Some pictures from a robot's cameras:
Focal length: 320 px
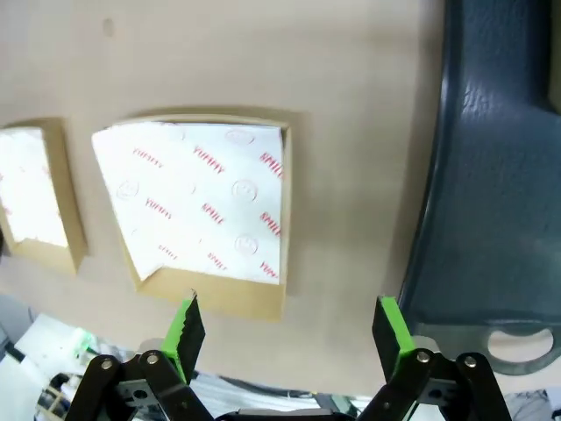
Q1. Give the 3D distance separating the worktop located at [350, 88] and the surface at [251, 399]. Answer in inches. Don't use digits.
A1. twenty-five inches

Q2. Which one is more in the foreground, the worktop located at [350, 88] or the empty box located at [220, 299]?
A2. the worktop

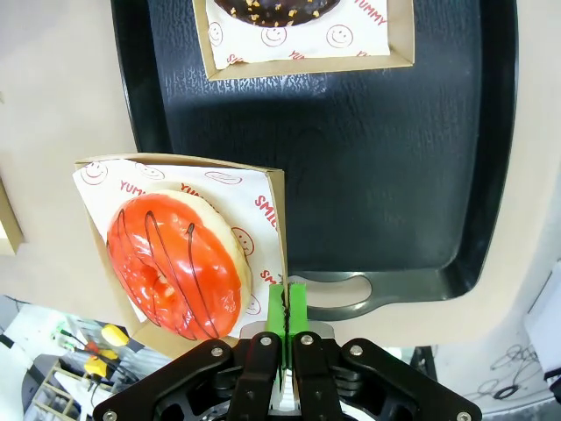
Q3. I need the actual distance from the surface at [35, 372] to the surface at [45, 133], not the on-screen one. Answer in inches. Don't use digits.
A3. one hundred seventy-three inches

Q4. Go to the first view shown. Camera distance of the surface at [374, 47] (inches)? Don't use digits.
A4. six inches

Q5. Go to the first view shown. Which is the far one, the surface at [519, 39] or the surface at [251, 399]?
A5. the surface at [251, 399]

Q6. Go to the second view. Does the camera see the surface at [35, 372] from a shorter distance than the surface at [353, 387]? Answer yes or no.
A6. no

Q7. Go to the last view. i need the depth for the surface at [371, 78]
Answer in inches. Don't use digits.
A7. eight inches

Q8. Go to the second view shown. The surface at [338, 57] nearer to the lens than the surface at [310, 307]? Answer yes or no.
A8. yes

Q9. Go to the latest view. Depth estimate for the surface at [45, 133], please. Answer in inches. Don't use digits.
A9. ten inches

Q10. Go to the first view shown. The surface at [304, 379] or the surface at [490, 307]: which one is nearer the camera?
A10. the surface at [490, 307]

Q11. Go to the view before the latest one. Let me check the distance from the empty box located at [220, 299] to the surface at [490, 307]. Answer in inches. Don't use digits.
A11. nine inches

